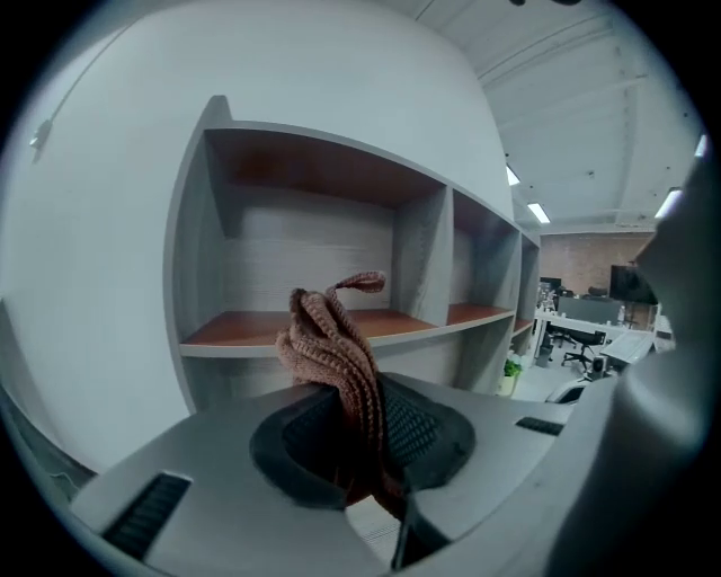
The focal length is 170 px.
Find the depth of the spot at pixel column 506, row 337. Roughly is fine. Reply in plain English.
Along the camera's viewing axis, the spot at pixel column 506, row 337 is 363mm out.
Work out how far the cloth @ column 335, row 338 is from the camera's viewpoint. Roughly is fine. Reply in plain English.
The picture puts the cloth @ column 335, row 338 at a depth of 93mm.
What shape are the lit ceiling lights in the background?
Long thin rectangles
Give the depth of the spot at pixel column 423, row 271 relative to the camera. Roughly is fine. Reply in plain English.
The picture puts the spot at pixel column 423, row 271 at a depth of 261mm.
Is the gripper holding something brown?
Yes, the gripper is holding a brown, textured cloth.
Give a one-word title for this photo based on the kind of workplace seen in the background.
Office
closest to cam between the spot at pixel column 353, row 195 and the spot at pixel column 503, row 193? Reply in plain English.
Out of the spot at pixel column 353, row 195 and the spot at pixel column 503, row 193, closest to the camera is the spot at pixel column 353, row 195.
